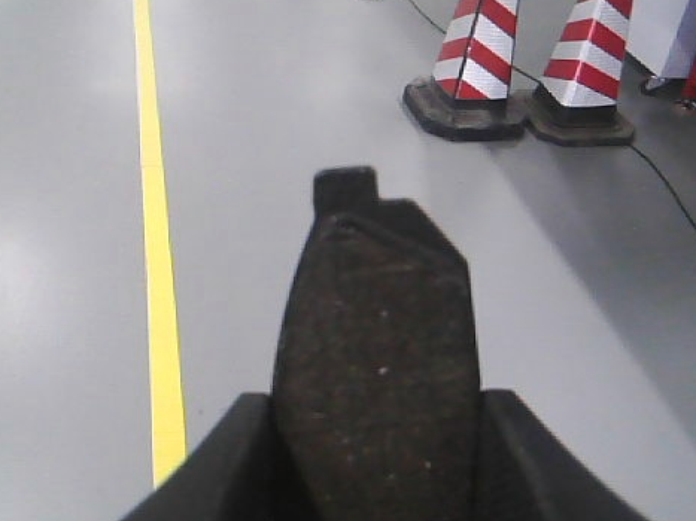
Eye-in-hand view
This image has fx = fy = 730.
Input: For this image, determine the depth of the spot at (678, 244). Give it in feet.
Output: 6.7
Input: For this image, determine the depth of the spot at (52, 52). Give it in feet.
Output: 8.2
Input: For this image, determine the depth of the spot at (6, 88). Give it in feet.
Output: 7.4
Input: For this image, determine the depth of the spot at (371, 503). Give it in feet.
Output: 0.4
